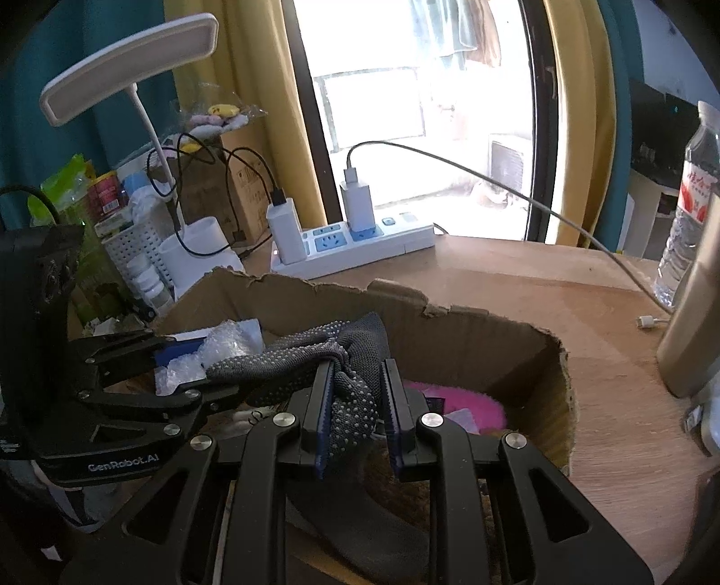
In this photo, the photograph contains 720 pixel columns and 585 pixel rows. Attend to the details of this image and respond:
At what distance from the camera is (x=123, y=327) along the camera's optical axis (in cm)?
29.6

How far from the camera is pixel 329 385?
10.1 centimetres

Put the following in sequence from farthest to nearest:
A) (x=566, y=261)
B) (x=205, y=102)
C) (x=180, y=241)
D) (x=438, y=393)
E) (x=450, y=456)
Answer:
1. (x=205, y=102)
2. (x=180, y=241)
3. (x=566, y=261)
4. (x=438, y=393)
5. (x=450, y=456)

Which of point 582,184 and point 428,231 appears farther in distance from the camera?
point 582,184

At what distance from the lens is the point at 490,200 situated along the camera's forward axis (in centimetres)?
165.5

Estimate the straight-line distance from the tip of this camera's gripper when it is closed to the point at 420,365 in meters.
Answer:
0.055

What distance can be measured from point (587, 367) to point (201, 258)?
1.387 ft

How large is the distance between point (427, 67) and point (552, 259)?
1.479 metres

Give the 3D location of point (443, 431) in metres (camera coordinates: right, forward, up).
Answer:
(0.026, 0.072, -0.040)

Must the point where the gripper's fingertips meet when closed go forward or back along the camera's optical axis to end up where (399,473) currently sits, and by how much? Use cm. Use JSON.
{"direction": "back", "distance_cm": 6.4}

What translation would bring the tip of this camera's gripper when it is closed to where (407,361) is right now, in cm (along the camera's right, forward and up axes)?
(3.2, 4.1, -0.6)

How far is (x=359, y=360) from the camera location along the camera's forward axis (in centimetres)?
12.9

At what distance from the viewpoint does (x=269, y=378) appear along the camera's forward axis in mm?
121

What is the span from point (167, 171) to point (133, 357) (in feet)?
0.765

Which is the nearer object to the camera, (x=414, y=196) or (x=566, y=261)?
(x=566, y=261)

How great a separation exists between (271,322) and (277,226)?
0.096 m

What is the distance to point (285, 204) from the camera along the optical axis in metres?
0.269

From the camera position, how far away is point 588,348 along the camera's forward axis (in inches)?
6.40

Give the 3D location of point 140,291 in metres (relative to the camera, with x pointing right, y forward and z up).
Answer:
(-0.291, 0.292, 0.004)

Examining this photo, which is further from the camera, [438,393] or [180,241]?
[180,241]

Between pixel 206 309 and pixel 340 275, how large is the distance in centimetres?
14.5

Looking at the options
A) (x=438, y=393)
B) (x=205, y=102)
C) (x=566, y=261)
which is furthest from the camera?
(x=205, y=102)

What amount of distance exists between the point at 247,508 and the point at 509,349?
0.136 meters

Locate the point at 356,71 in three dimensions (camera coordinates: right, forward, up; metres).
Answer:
(0.004, 1.305, 1.371)

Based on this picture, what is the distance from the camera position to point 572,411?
0.079 m

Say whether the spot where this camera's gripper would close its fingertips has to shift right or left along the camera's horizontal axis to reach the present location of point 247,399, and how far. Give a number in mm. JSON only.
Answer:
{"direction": "left", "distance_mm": 57}

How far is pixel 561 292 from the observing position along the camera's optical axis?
215mm
